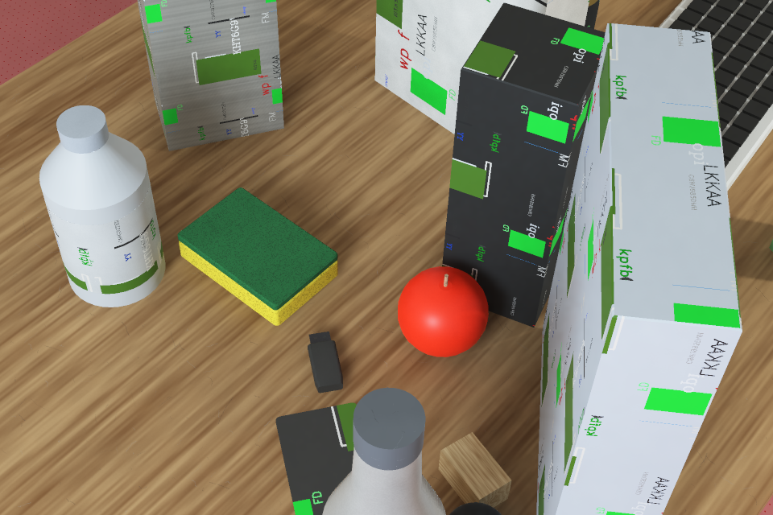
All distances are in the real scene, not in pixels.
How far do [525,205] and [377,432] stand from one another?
10.96 inches

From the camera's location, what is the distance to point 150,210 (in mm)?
764

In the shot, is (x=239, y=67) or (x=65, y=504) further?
(x=239, y=67)

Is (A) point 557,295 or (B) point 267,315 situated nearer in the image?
(A) point 557,295

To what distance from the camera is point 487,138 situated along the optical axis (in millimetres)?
686

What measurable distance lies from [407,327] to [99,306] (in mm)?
219

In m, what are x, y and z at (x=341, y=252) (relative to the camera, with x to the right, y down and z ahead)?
(-0.033, -0.004, 0.837)

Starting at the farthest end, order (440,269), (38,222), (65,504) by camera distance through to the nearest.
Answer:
(38,222), (440,269), (65,504)

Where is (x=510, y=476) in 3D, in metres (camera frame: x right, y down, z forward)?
(0.078, 0.138, 0.720)

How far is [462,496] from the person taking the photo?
70.6 centimetres

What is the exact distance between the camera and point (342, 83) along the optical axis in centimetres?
95.6

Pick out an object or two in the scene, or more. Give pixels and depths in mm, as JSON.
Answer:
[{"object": "bottle", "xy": [102, 211], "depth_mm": 726}, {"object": "plug", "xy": [324, 363], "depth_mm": 763}]

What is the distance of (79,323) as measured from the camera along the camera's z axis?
2.589 feet

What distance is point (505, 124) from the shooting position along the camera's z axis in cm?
67.2

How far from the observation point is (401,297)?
0.761 m

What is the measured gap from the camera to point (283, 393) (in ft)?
2.482

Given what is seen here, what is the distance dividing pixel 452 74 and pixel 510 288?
193 millimetres

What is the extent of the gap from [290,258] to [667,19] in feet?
1.393
